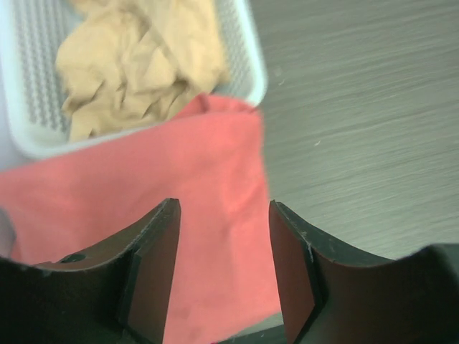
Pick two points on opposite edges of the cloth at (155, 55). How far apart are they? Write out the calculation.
Actual size ≈ 19.6 cm
Edge pixels: (58, 72), (222, 44)
Size in the image = √((222 - 58)² + (72 - 44)²) = 166 px
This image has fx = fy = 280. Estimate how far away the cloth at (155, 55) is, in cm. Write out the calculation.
Distance = focal length · actual size / size in the image = 280 · 19.6 / 166 = 33.1 cm
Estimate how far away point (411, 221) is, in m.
0.377
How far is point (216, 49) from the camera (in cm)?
33.5
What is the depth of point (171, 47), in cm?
33.7
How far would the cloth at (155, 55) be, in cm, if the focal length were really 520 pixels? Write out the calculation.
Distance = focal length · actual size / size in the image = 520 · 19.6 / 166 = 61.4 cm
